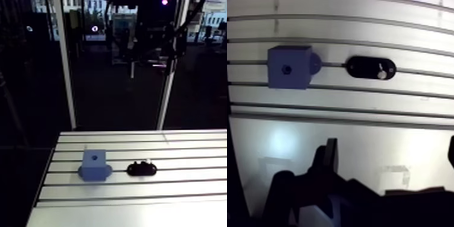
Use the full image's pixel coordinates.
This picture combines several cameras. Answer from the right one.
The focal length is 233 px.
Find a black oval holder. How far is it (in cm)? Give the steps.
Pixel: (369, 67)
Edges: (344, 66), (396, 69)
Size in the image = sqrt((396 - 344)^2 + (69 - 66)^2) = 52 px
True size ≈ 10.7 cm
Distance = focal length * true size / size in the image = 233 * 10.7 / 52 = 47.9 cm
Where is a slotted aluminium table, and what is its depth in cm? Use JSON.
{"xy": [431, 96], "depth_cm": 51.6}
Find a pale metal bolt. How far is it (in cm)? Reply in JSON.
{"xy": [381, 73], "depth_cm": 43.4}
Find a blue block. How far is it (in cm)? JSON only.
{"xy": [288, 66], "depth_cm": 41.4}
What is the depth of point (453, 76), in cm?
50.1
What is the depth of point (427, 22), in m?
0.446
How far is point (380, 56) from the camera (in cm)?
47.5
